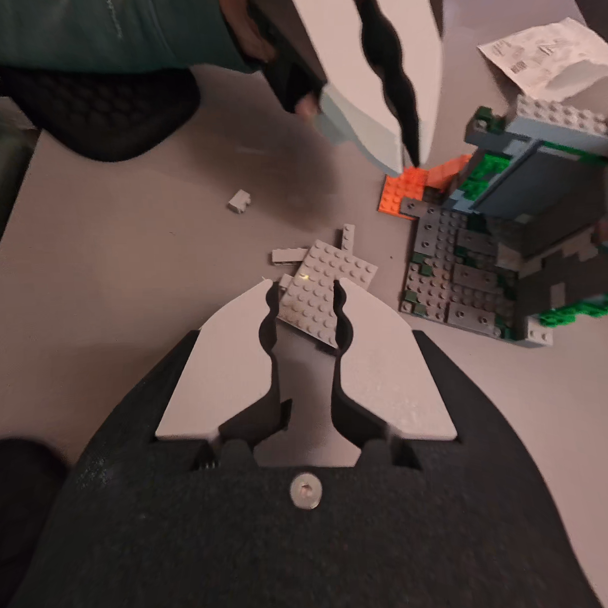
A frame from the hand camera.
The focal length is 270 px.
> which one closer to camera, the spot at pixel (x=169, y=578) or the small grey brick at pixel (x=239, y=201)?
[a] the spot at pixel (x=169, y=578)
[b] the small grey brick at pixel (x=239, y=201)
[a]
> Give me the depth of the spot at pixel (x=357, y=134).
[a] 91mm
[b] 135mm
[b]
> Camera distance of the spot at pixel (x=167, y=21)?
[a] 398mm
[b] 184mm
[b]
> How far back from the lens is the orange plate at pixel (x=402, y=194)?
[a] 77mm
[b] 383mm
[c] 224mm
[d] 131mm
[c]
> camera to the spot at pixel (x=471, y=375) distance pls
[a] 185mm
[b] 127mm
[a]
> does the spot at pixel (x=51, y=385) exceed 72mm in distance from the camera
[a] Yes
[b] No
[a]
